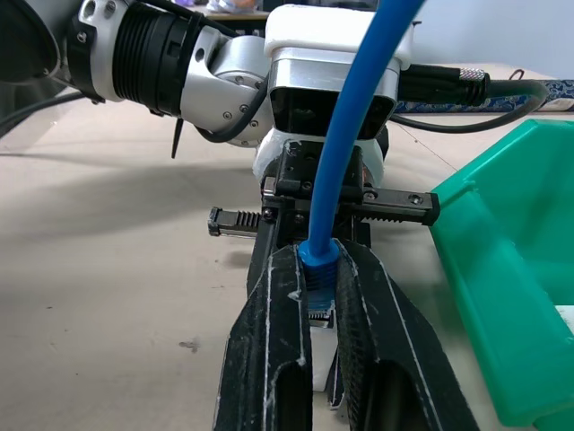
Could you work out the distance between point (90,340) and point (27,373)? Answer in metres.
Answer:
0.024 m.
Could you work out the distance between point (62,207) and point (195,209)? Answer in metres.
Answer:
0.090 m.
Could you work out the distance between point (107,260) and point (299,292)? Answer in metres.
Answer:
0.161 m.
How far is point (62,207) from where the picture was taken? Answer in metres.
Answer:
0.235 m.
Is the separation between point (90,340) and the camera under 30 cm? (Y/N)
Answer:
Y.
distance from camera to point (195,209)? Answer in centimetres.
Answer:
23.3 cm.
